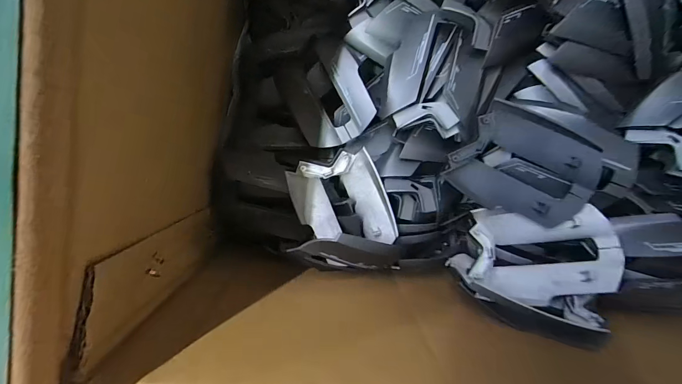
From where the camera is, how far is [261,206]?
23.2cm

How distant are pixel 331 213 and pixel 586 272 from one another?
0.154 metres

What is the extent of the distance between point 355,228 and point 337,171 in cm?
4.1

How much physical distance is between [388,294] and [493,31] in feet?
0.572

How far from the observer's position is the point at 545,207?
7.53 inches

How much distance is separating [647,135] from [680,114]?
0.017 meters

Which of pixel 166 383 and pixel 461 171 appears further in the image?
pixel 461 171

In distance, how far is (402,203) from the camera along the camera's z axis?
228 mm

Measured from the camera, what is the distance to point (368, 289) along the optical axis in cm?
21.9

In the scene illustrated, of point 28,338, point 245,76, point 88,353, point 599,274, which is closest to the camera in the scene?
point 28,338

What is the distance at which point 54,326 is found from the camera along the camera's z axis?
9.0 centimetres

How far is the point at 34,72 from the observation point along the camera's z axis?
0.075 metres

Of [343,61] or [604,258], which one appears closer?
[604,258]

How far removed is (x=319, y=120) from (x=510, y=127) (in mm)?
123

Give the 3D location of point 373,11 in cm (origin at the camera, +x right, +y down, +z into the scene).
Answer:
(2.1, -11.8, 21.3)

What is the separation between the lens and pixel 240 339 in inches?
5.75

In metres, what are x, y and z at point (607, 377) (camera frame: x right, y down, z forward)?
(0.144, 0.099, 0.175)

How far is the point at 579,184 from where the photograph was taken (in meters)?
0.191

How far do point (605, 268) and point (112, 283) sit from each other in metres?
0.241

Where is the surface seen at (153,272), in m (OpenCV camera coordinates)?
(-0.094, 0.040, 0.163)

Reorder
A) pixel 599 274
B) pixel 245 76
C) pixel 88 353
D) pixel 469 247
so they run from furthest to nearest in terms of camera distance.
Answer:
pixel 245 76 > pixel 469 247 > pixel 599 274 > pixel 88 353

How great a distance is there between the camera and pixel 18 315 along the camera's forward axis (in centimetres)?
8.1

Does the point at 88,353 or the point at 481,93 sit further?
the point at 481,93
